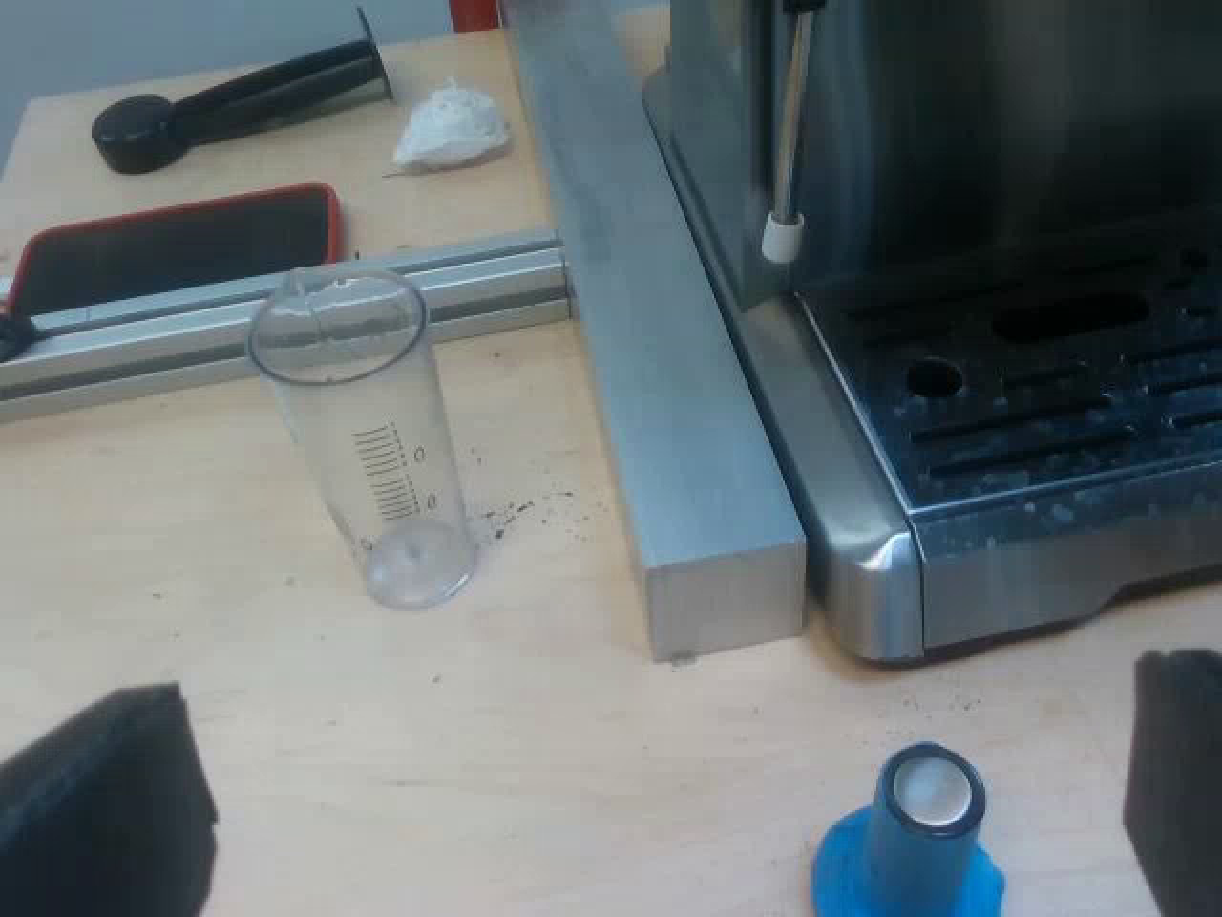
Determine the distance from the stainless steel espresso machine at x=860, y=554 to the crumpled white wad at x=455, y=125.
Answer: Approx. 35.2 cm.
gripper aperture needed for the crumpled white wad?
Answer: Approx. 5.2 cm.
